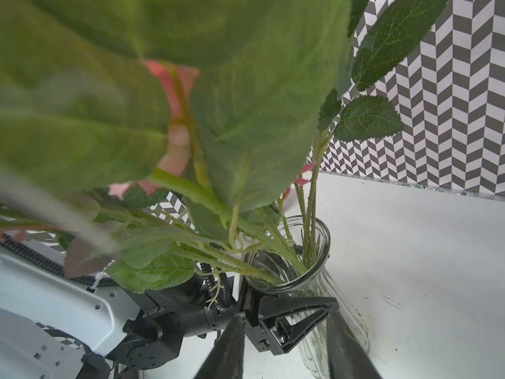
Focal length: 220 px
1. how far ahead of the gripper tips is the vase along its axis
That'd be 0.092 metres.
2. lateral delta fingertips to the vase
0.031 metres right.
